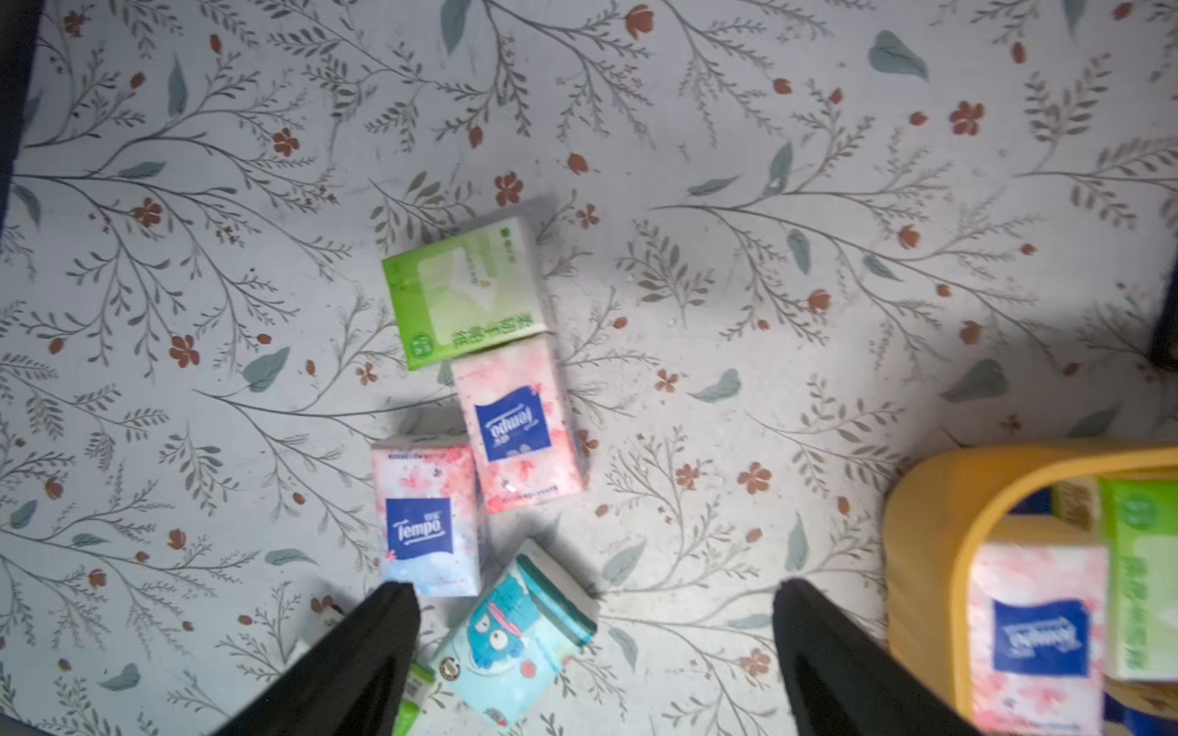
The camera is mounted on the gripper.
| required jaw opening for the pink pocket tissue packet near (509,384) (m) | 0.050 |
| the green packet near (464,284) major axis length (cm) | 7.3 |
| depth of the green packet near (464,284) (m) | 0.197 |
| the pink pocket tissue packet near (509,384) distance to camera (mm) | 198 |
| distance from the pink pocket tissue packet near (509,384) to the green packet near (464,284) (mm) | 50 |
